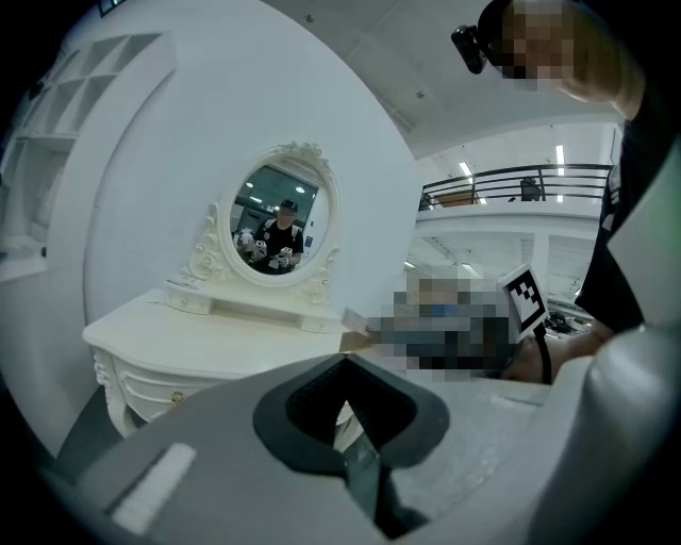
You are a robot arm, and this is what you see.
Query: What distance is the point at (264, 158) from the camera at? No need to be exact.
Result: 0.57 m
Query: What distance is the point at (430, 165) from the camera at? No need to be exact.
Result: 3.93 m
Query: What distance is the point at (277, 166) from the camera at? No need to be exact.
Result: 0.63 m
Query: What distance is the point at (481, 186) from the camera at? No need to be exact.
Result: 2.32 m
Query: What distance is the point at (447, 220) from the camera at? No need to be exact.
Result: 2.59 m
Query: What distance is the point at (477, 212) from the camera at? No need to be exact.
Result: 2.08 m
